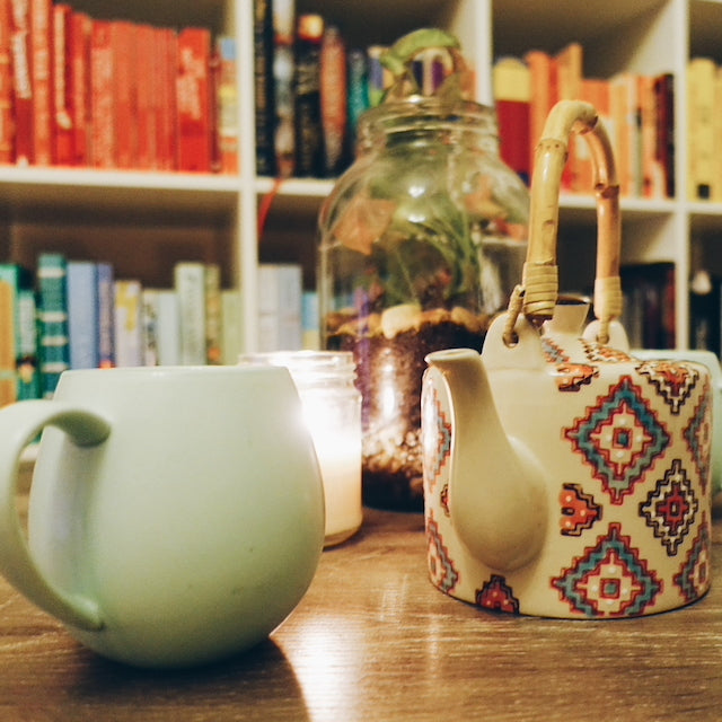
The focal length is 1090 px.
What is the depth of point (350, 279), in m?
0.781
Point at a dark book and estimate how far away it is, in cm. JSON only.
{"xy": [308, 97], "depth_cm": 116.8}
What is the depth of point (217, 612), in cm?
44.5
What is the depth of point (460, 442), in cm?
49.5
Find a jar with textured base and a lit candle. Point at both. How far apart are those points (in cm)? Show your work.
Jar with textured base: pixel (416, 262), depth ≈ 72.5 cm
Lit candle: pixel (328, 430), depth ≈ 62.9 cm
Difference across the image ≈ 11.9 cm
Depth difference = 72.5 − 62.9 = 9.6 cm
Straight-line distance = √(difference across the image² + depth difference²) = √(11.9² + 9.6²) = 15.3 cm
